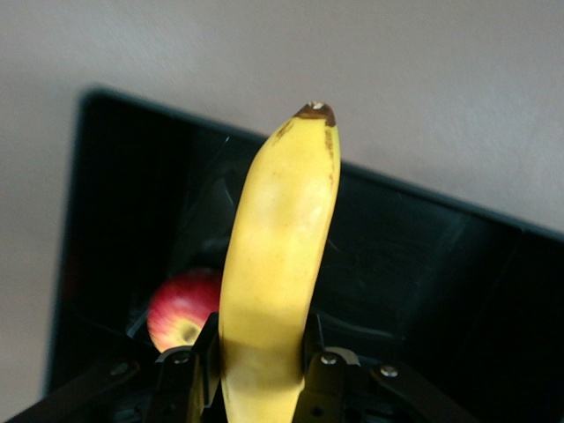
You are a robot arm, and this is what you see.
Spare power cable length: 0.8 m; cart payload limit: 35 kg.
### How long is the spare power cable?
The spare power cable is 0.8 m long.

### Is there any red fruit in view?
Yes, an apple.

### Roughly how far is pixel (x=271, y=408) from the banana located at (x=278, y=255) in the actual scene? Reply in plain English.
Around 6.7 cm.

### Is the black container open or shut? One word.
Open

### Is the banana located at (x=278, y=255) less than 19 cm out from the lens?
Yes.

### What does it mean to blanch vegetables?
Boil briefly, then chill in ice water.

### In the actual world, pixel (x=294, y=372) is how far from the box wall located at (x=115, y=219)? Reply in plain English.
Around 17.4 cm.

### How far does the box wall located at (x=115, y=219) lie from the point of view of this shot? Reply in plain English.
Close to 24.2 cm.

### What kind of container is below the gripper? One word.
Bin

